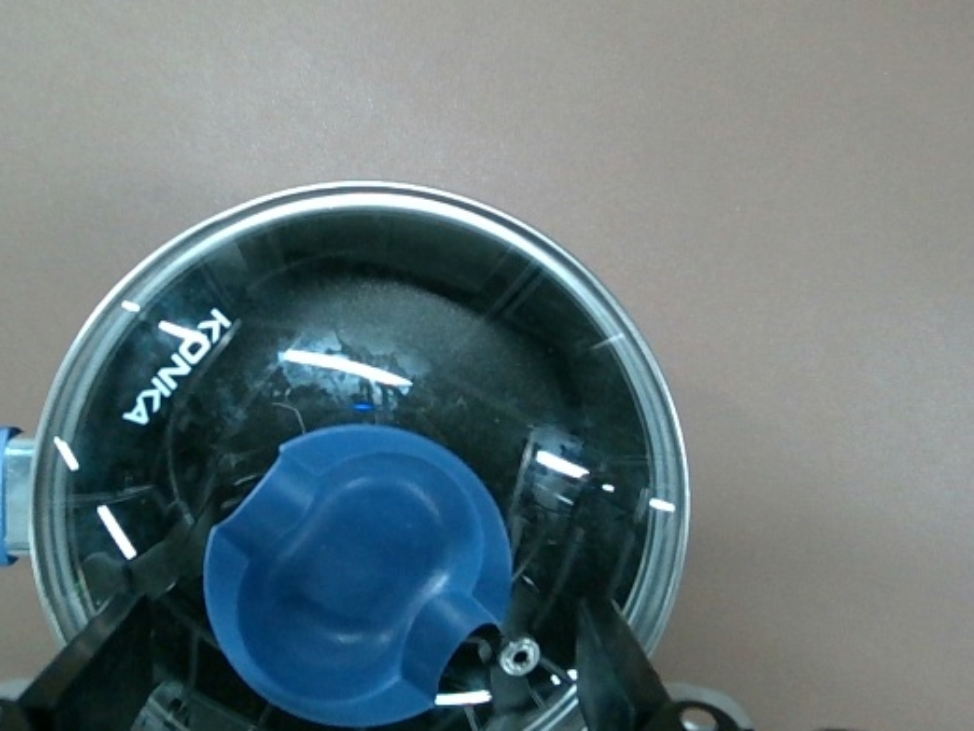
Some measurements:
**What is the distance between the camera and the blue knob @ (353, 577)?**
14.7 centimeters

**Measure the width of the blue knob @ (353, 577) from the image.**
5.1 centimeters

